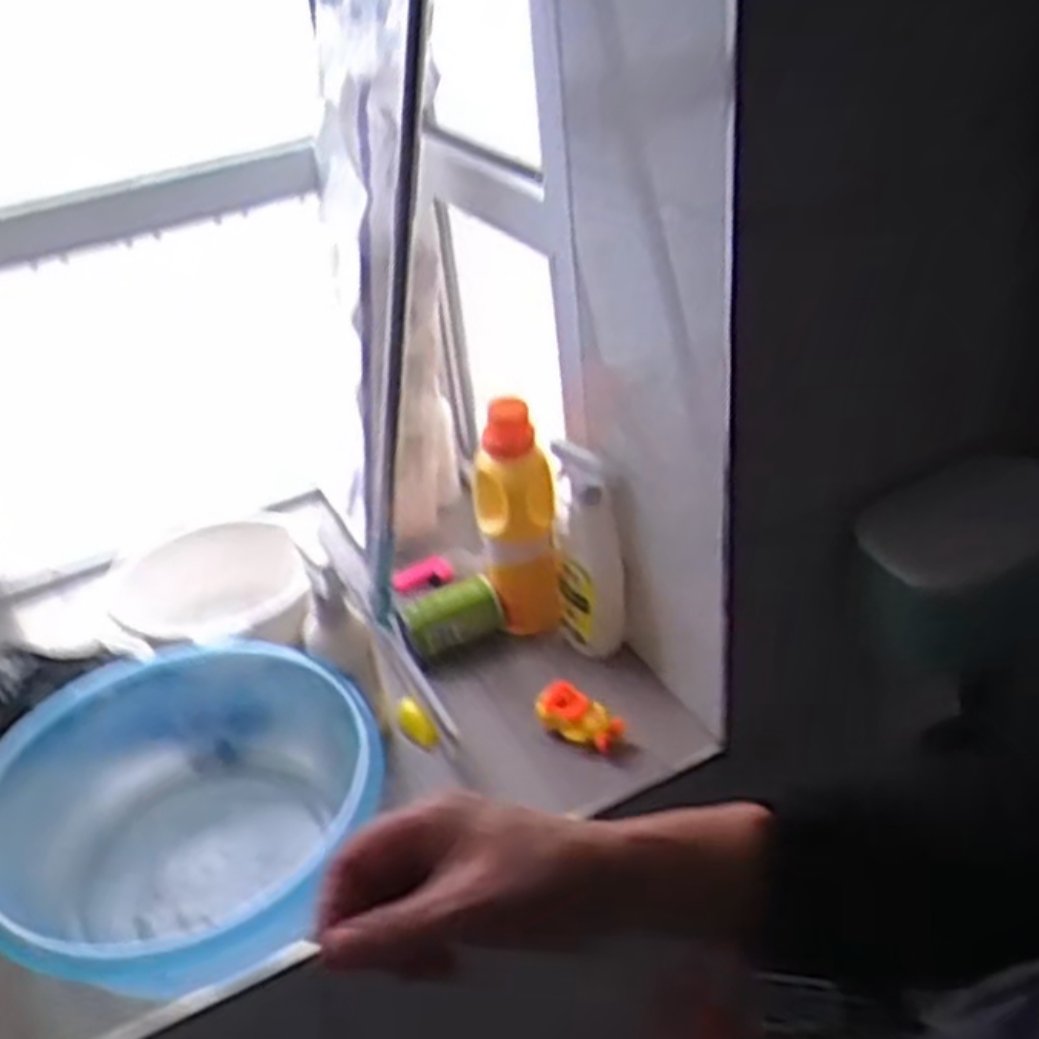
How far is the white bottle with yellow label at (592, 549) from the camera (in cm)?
120.5
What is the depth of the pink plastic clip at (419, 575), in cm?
140.0
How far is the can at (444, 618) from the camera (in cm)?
127.2
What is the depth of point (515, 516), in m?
1.22
